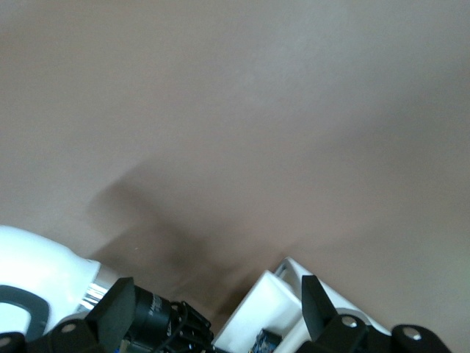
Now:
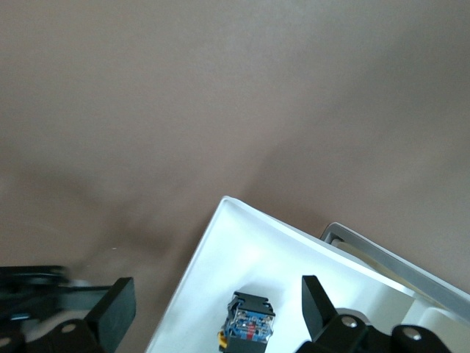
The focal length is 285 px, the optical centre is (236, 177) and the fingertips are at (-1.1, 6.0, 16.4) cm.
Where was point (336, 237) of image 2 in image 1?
[285, 268]
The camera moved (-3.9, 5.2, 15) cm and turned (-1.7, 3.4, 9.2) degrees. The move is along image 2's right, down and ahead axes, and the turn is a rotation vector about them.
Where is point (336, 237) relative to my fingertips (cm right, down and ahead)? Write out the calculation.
In image 1: (285, 268)
Lens distortion: small
With the camera's turn undone = (285, 268) rotated by (1.7, -3.4, -9.2) degrees = (280, 251)
Disparity in x = 280 − 336 = -56 px
Pixels from centre = 280 − 236 = 44 px
Depth = (focal length × move right − pixels from centre × move ahead) / disparity = (285 × (-3.9) − 44 × 15) / (-56) = (-1111.5 − 660) / (-56) = -1771.5 / (-56) = 31.6 cm
Right of the camera = (x − centre x) × depth / focal length = (336 − 236) × 31.6 / 285 = 11.1 cm
Down from the camera = (y − centre y) × depth / focal length = (237 − 177) × 31.6 / 285 = 6.7 cm
From the fingertips = (right, down, depth) − fingertips = (11.1, 6.7, 31.6) − (-1.1, 6.0, 16.4) = (12.2, 0.7, 15.2) cm
Between the fingers? no
